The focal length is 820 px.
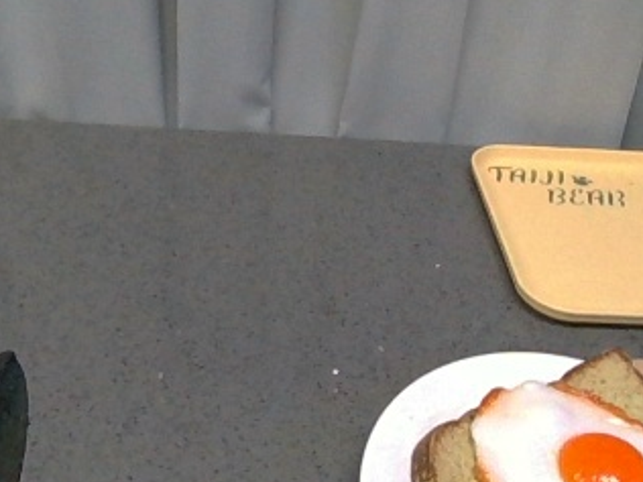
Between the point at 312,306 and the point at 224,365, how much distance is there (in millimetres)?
81

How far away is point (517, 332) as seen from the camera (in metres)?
0.527

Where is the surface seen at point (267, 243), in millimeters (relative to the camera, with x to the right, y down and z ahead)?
(-40, 1, 594)

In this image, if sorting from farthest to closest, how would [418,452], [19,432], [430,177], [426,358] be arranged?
[430,177]
[426,358]
[418,452]
[19,432]

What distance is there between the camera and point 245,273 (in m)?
0.559

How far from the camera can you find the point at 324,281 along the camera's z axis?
1.830ft

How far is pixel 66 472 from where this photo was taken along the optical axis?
401mm

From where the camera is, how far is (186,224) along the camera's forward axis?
603 millimetres

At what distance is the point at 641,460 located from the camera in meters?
0.356

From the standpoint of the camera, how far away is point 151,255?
567 millimetres

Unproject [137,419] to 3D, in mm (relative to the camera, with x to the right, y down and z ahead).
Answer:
(-100, 97, 436)

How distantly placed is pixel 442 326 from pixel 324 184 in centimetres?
19.7

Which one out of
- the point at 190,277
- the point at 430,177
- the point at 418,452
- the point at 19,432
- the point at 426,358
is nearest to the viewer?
the point at 19,432

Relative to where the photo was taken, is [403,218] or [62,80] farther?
[62,80]

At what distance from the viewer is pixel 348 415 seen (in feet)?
1.483

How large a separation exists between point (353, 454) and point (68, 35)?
0.448 meters

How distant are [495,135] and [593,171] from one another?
0.297 ft

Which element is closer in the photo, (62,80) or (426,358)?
(426,358)

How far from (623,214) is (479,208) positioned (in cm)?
11.8

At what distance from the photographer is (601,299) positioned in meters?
0.562

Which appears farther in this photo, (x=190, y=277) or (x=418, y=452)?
(x=190, y=277)

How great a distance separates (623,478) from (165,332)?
0.273 m

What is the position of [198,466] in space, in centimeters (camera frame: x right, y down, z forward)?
(-6.3, 11.5, 41.2)
